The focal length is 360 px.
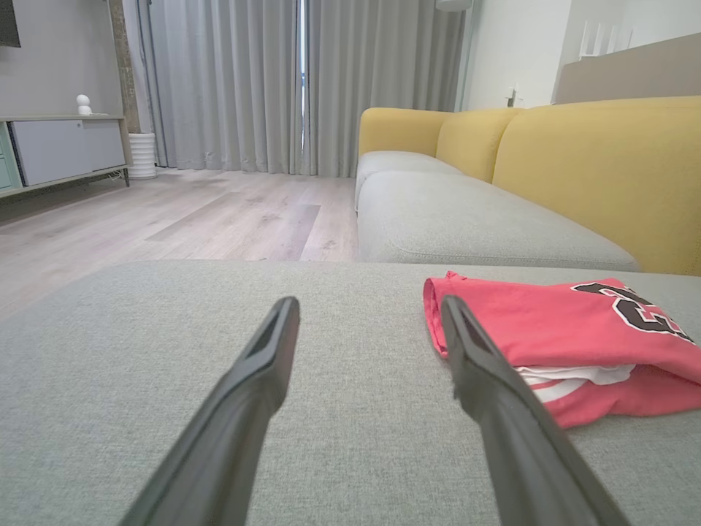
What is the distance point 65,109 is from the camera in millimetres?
2480

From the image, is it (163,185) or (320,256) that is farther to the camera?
(163,185)

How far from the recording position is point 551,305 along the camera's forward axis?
11.45 inches

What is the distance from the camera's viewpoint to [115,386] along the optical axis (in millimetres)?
250

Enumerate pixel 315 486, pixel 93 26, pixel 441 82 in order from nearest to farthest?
pixel 315 486 < pixel 93 26 < pixel 441 82

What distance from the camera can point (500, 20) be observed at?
95.17 inches

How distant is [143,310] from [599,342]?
15.47 inches

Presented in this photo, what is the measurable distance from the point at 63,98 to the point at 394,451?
322.7 centimetres

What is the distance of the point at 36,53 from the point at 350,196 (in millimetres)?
2153

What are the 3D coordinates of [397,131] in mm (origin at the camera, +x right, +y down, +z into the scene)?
(360, -1001, 2727)

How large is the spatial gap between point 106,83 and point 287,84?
1.47m

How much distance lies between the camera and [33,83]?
86.63 inches

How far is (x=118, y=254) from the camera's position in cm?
147.1

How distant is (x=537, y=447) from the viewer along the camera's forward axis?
0.06 meters

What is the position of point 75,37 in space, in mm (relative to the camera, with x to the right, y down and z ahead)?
(-1923, -1579, 2535)

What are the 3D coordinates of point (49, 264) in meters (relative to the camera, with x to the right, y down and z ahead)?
(-1.136, 0.007, 1.361)

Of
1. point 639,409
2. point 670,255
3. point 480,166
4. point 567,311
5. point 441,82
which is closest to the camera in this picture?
point 639,409

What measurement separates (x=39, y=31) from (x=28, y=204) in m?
1.10

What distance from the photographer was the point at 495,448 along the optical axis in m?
0.07

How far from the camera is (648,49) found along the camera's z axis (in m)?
1.14

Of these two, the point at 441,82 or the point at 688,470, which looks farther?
the point at 441,82

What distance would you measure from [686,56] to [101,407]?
1.56 m
